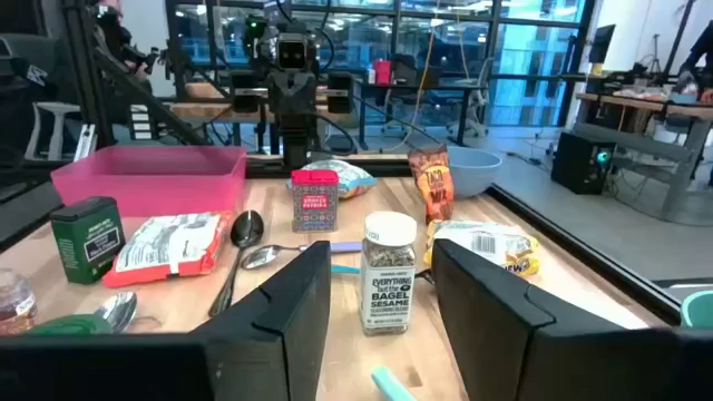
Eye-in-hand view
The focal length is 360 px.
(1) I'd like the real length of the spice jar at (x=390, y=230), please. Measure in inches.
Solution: Roughly 4.4 inches
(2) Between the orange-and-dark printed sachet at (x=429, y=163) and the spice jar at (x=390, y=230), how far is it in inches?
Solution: Roughly 10.8 inches
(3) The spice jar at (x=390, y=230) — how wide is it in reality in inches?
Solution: Roughly 1.8 inches
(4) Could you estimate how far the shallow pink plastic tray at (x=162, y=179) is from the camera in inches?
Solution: Roughly 20.4 inches
